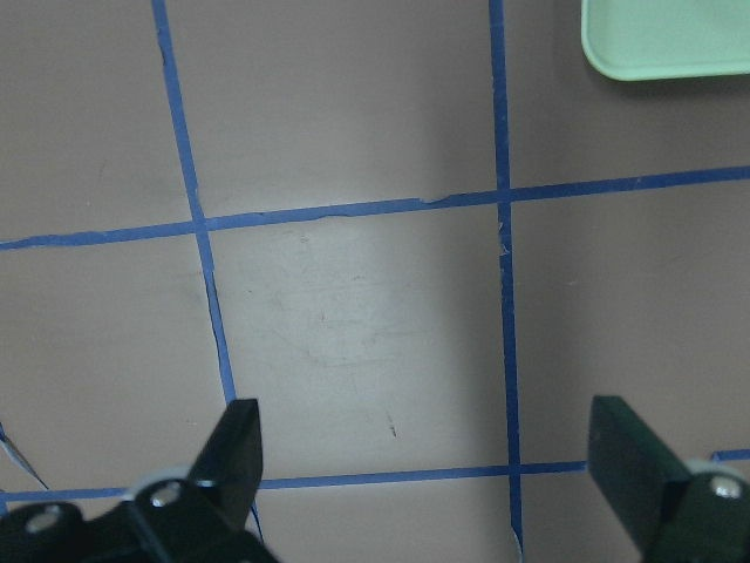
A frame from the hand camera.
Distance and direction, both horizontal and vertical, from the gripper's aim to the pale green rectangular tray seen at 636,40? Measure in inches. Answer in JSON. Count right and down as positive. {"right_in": 6, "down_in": -6}
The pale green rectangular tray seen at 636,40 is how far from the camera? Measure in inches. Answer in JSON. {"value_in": 15}
